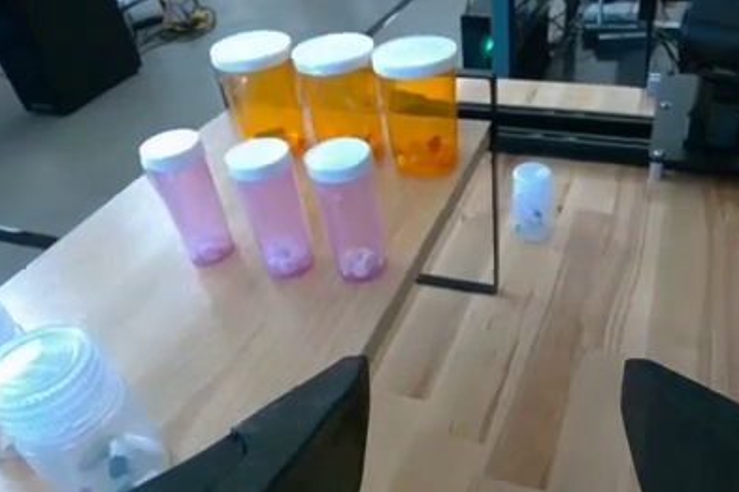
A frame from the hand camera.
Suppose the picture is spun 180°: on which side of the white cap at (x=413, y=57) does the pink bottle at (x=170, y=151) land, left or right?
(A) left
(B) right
B
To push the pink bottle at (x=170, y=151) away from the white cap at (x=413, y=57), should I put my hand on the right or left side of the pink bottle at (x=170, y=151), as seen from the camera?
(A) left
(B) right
B
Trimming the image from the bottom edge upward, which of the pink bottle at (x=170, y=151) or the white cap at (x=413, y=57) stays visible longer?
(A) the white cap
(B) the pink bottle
A
